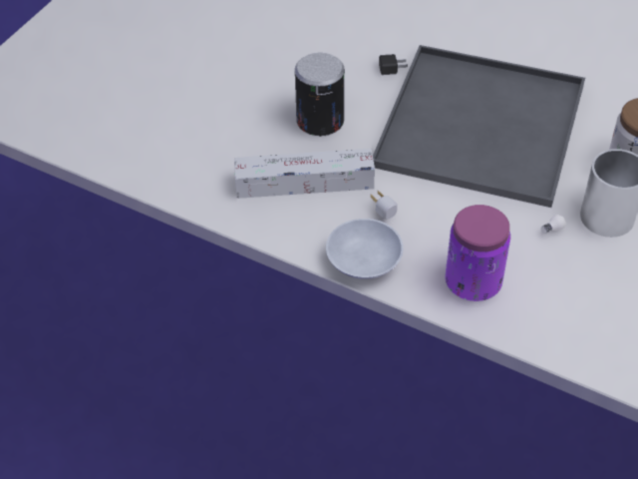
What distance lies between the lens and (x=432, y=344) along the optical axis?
247.9cm

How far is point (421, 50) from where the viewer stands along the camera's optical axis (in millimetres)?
1823

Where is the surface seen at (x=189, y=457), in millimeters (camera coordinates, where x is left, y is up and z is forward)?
(267, -450, 2299)

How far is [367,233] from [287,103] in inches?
12.09

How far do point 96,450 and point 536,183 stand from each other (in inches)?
45.76

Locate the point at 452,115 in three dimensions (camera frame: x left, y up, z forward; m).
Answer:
(-0.207, 0.193, 1.727)

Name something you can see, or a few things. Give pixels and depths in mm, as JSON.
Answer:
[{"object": "bulb", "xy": [553, 225], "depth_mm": 1557}, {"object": "bowl", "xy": [364, 248], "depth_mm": 1549}]

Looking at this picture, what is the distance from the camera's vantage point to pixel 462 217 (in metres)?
1.435

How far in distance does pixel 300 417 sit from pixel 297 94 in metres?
0.916

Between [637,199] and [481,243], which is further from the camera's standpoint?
[637,199]

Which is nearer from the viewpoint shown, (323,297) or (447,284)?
(447,284)

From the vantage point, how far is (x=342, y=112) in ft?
5.546

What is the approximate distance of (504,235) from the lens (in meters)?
1.414

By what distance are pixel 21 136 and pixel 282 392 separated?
926 mm

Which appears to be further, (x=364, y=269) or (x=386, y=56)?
(x=386, y=56)

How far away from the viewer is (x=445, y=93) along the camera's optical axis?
1761 mm

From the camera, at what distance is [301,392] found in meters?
2.400

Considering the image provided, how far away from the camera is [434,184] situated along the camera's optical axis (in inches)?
64.37
